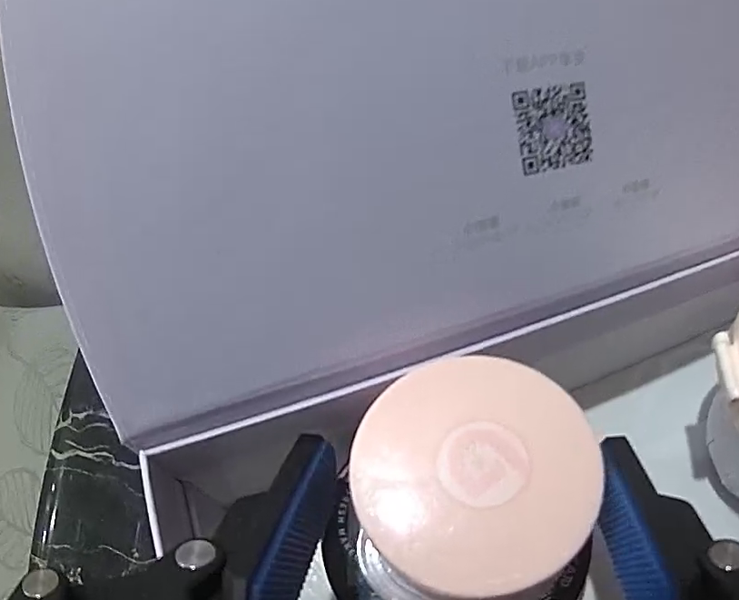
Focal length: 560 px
Seen from the camera, pixel (279, 228) lies at a depth of 4.3 inches.
The distance between the camera and pixel (481, 410) comes out to 4.2 inches.
Going straight from pixel (535, 3) to pixel (410, 491) covers 4.0 inches.
The depth of pixel (546, 154) is 4.5 inches.
In this image, the depth of pixel (524, 537) is roughly 3.6 inches.
Pixel (363, 511) appears at a camera distance of 3.9 inches.
The distance between the lens and pixel (535, 3) is 4.1 inches.
